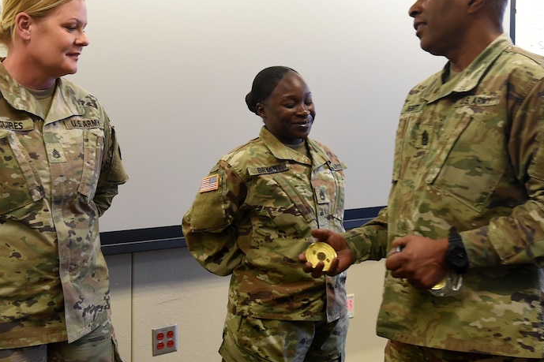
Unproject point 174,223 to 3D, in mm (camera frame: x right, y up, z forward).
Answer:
(-387, -169, 2604)

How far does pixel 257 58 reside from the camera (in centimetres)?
274

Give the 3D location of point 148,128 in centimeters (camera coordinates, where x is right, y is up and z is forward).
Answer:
(-47, 20, 251)

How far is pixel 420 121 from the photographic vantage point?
1500 millimetres

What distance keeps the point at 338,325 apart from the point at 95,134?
916 millimetres

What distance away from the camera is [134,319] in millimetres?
2557

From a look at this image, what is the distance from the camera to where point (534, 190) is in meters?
1.27

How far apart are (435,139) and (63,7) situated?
0.95 meters

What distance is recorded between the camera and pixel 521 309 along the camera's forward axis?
4.32 feet

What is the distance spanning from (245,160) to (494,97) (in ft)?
2.71

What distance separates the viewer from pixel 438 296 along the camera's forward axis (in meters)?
1.37

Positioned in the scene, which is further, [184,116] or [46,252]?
[184,116]

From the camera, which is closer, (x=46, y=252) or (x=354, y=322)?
(x=46, y=252)

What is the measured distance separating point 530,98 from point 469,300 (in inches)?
16.5

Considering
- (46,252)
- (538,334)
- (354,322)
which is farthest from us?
(354,322)

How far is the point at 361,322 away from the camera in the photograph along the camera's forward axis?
3178mm

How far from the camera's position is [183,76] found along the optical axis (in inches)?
101

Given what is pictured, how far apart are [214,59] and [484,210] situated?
1.54m

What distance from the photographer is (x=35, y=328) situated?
1562 mm

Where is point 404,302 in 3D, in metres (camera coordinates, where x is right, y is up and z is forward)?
(0.29, -0.27, 1.45)

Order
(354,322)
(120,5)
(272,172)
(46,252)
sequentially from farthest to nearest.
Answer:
(354,322) > (120,5) > (272,172) > (46,252)

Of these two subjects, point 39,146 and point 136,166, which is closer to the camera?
point 39,146

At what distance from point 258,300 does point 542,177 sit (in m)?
0.93
